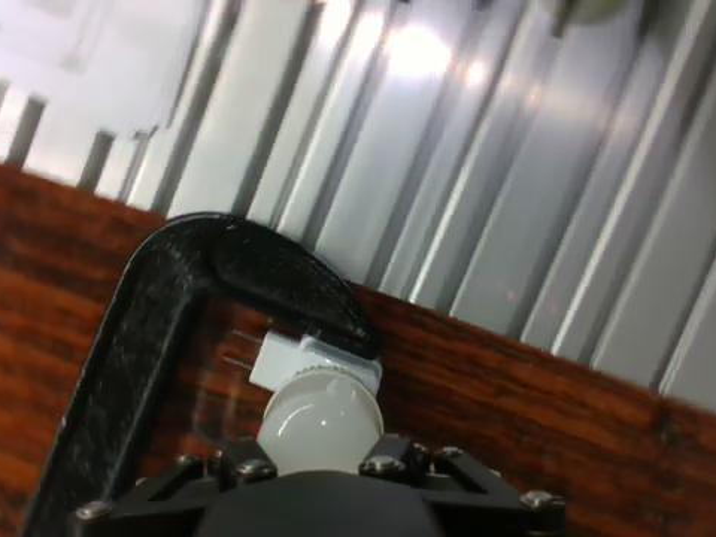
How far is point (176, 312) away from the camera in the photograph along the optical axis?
1.136 feet

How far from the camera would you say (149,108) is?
0.350 metres

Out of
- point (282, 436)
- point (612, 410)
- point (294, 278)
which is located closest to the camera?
point (282, 436)

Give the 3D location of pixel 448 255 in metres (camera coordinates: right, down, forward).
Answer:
(0.048, -0.007, 0.358)

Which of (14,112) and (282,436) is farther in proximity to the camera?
(14,112)

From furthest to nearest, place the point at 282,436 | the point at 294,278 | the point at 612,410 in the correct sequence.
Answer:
the point at 612,410 > the point at 294,278 > the point at 282,436

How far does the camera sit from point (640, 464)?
36.6cm

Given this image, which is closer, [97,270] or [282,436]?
[282,436]

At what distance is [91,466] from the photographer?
35.3 centimetres

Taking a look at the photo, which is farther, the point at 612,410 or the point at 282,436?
the point at 612,410

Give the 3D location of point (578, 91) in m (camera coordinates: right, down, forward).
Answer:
(0.113, -0.091, 0.353)

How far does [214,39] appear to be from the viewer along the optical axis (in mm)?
349

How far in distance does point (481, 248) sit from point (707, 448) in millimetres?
159

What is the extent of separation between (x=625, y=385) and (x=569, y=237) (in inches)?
3.29

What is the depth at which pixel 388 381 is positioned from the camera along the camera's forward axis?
1.184 feet

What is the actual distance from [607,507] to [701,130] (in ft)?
0.668

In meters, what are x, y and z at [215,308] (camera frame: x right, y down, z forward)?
(-0.076, 0.021, 0.355)

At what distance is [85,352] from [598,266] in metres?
0.276

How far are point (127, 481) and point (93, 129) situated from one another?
0.187 m

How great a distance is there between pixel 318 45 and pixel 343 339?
6.01 inches

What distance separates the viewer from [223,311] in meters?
0.355

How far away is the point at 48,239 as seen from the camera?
0.354 meters

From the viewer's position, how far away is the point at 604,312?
362 mm
